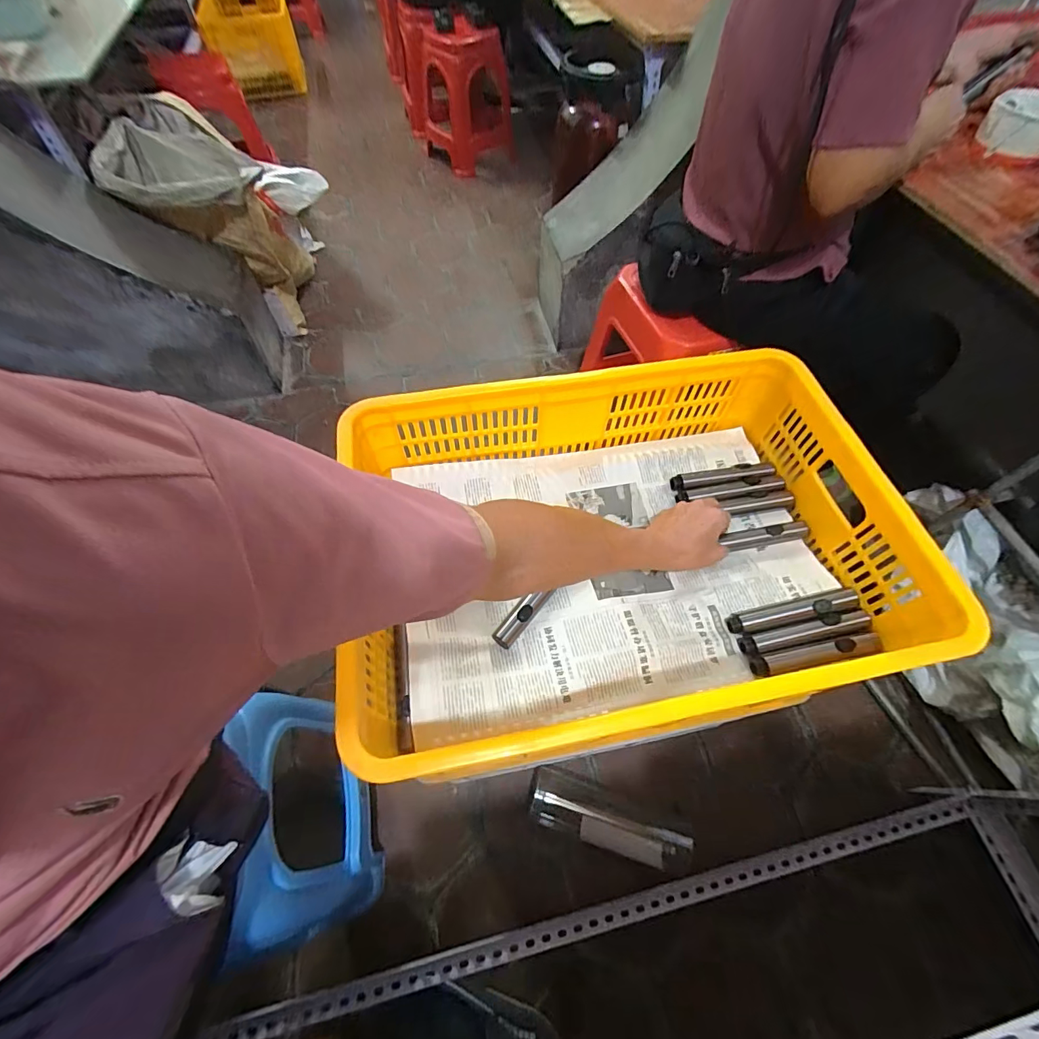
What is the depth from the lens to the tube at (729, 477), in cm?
67.7
